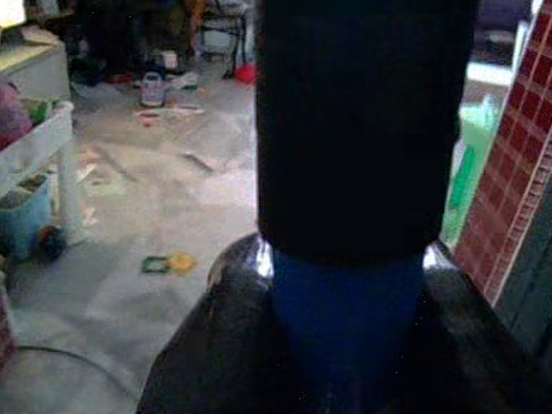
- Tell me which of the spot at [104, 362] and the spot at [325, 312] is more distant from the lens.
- Probably the spot at [104, 362].
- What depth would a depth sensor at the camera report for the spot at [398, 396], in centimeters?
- Its depth is about 7.1 cm.
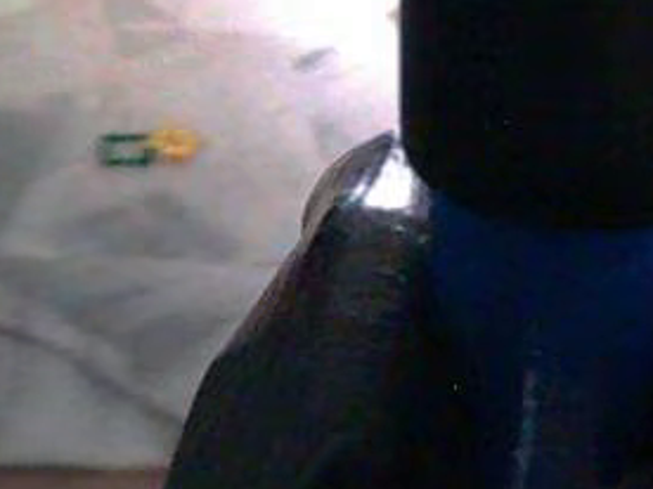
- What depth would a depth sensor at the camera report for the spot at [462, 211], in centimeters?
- Its depth is about 6.4 cm.
